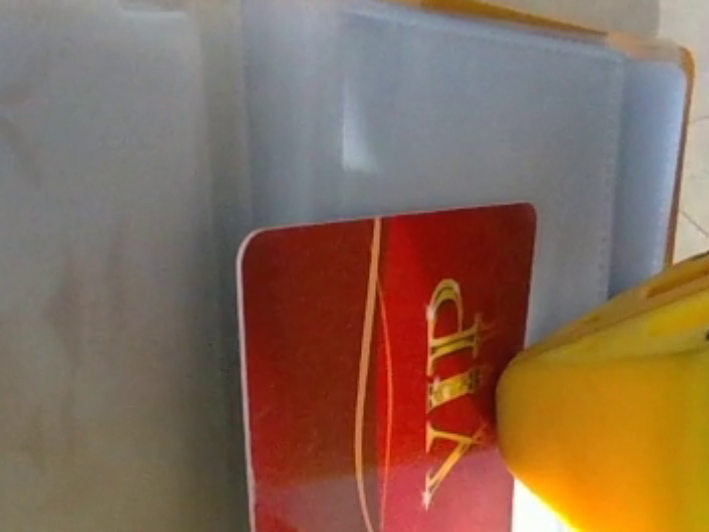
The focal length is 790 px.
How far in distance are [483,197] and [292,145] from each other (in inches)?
1.18

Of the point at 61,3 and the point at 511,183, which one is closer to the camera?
the point at 61,3

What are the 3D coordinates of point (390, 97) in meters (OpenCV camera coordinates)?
(0.004, -0.019, 0.091)

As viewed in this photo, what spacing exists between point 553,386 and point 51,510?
0.193 ft

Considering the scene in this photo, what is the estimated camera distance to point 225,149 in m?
0.08

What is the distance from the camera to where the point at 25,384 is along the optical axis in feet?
0.25

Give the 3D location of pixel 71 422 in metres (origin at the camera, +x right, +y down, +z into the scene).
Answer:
(-0.029, 0.016, 0.079)

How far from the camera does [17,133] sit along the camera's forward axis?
0.241ft

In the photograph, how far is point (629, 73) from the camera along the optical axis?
12.2 centimetres

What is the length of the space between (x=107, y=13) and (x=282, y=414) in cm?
4.2

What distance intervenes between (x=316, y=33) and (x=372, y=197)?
0.73 inches

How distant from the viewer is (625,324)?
96 millimetres

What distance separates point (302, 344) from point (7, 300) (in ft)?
0.09

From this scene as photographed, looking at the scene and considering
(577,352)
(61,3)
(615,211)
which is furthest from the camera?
(615,211)

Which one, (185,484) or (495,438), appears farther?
(495,438)

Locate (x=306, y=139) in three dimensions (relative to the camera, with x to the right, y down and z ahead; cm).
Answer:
(-0.5, -1.3, 8.5)

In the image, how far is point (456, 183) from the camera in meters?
0.10

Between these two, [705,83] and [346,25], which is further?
[705,83]

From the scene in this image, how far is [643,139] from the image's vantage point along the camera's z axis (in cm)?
12.5

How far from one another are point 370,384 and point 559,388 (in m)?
0.02

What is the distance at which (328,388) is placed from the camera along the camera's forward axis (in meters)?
0.09

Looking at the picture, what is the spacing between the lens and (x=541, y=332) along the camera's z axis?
115 millimetres

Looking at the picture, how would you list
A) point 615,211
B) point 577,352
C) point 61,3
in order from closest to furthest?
point 61,3, point 577,352, point 615,211
